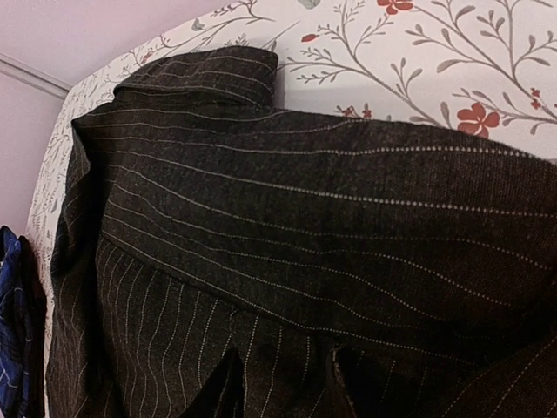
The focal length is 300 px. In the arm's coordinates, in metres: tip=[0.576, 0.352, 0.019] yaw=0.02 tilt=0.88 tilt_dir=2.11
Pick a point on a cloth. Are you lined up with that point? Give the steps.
Cloth: pixel (368, 260)
Where the gripper would land if it went straight down: (290, 356)
Gap right in the picture ≈ 0.031 m
Gap up in the picture ≈ 0.032 m
Picture right, in the arm's axes = (cos(yaw), sin(yaw)) = (cos(0.02), sin(0.02)) = (1.000, 0.020)
Picture up, in the arm's axes = (-sin(yaw), cos(yaw)) = (-0.020, 1.000)
Move = gap right * picture right + gap up * picture up = 0.031 * (1.000, 0.020) + 0.032 * (-0.020, 1.000) = (0.030, 0.033) m
Target = tip + move = (0.576, 0.352) + (0.030, 0.033) = (0.606, 0.385) m
Distance to move = sqrt(0.030^2 + 0.033^2) = 0.045 m
Lined up (within 0.02 m)? 0.045 >= 0.02, so no
